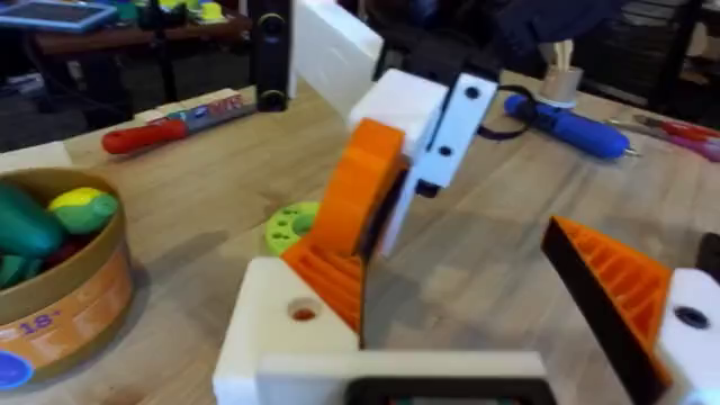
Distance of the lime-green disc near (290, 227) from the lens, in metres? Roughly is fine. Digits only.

0.41

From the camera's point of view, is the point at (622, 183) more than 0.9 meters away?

No

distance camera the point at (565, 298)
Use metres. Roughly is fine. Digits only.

0.39

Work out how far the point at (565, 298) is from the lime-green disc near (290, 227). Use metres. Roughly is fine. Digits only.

0.27

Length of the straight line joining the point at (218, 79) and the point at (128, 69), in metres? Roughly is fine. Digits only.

0.71

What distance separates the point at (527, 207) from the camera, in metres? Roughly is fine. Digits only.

0.50

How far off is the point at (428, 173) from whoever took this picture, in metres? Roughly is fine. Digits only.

0.24

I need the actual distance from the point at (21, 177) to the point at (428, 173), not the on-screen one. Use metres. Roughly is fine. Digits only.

0.31

